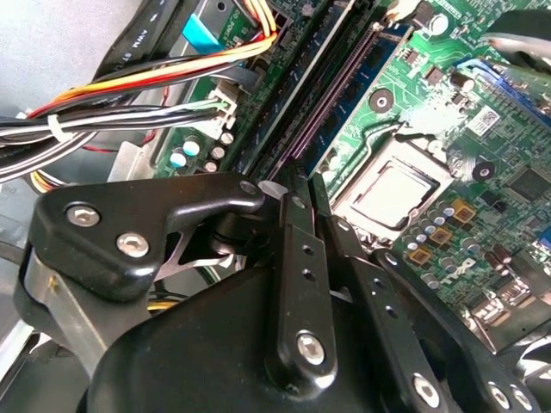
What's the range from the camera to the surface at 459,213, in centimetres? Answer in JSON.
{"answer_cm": 19.3}
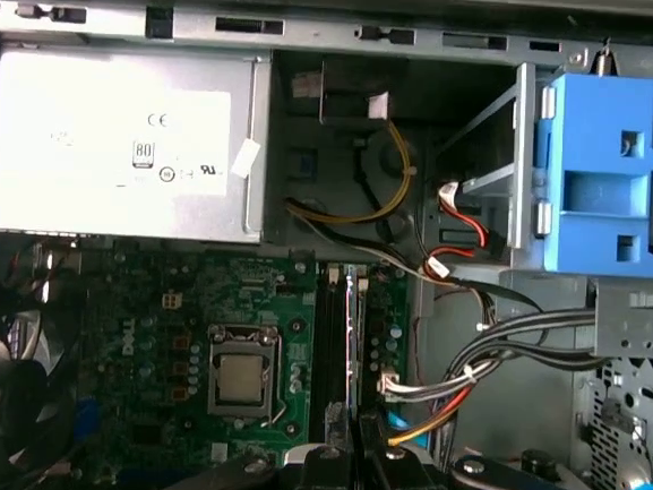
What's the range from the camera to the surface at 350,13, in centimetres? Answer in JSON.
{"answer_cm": 18.0}
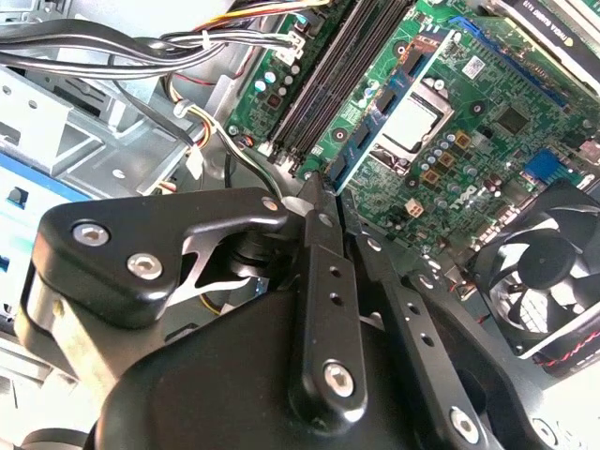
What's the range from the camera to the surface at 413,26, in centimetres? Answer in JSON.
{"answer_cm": 25.4}
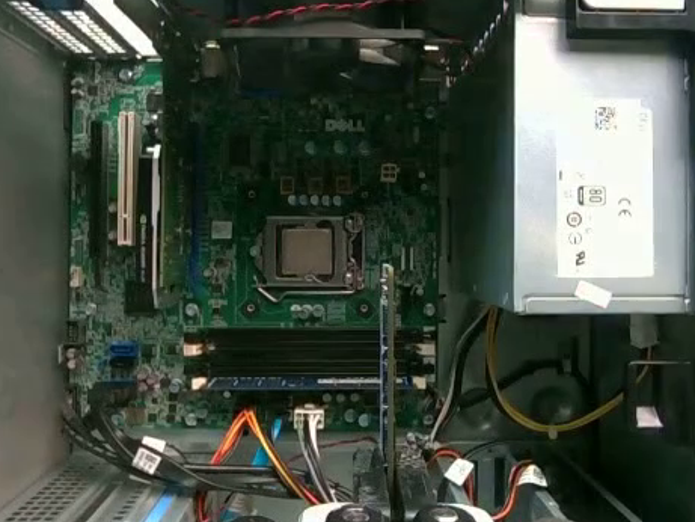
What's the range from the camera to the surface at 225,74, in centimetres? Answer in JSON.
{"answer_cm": 39.1}
